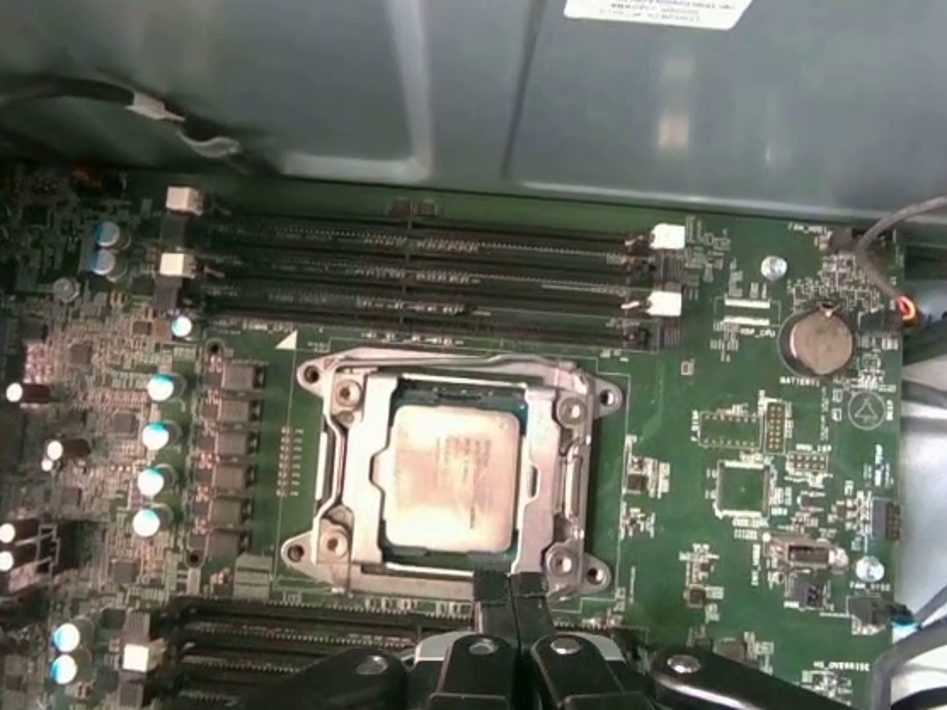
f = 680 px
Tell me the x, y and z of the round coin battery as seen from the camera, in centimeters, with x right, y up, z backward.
(10.9, 0.1, -21.2)

